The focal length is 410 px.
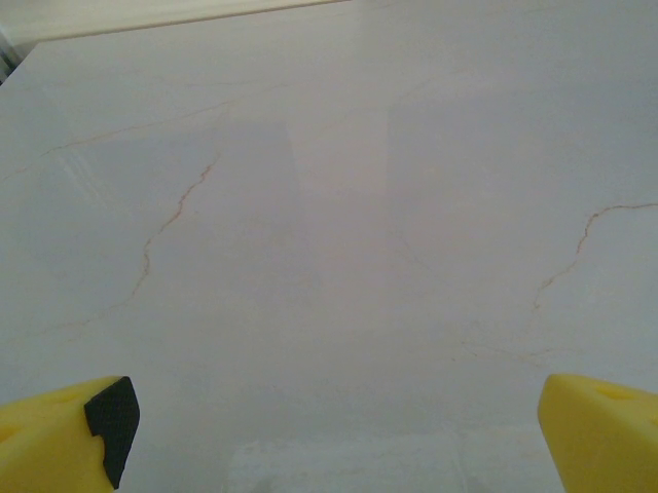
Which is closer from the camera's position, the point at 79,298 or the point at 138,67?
the point at 79,298

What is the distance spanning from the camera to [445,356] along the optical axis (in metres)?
0.156

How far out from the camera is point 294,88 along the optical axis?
0.289 metres

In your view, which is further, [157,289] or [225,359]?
[157,289]

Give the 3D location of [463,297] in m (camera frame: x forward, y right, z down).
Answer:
(0.171, 0.057, 0.022)

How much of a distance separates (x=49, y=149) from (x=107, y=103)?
57 mm

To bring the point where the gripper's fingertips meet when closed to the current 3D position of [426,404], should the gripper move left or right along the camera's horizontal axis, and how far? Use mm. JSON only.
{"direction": "right", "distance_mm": 33}

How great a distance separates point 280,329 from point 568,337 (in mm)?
114

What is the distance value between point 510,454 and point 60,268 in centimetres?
21.9

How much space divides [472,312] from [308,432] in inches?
3.16

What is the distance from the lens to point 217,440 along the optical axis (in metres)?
0.146

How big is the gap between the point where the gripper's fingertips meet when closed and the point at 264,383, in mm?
71

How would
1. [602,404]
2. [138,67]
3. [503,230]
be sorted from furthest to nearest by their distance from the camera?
1. [138,67]
2. [503,230]
3. [602,404]

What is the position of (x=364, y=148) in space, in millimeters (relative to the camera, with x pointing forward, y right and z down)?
(239, 21, -58)

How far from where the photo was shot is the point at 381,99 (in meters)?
0.269

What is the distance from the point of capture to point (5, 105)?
32.2cm

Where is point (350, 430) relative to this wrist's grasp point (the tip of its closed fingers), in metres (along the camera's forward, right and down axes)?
(0.049, 0.006, 0.031)

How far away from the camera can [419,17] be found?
1.104ft

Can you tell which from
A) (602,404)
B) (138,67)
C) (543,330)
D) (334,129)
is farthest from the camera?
(138,67)

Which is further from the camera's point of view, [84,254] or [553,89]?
[553,89]

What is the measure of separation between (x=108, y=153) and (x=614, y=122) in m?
0.312

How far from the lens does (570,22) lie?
1.004 ft

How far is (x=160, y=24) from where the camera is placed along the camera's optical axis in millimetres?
391

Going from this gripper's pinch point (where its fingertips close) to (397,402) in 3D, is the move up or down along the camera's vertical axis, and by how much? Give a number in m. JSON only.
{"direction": "down", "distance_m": 0.022}

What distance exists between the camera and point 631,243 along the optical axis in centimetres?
17.8

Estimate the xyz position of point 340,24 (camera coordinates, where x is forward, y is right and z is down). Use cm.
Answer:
(34.6, 1.0, -19.1)

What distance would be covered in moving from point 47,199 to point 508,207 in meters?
0.262
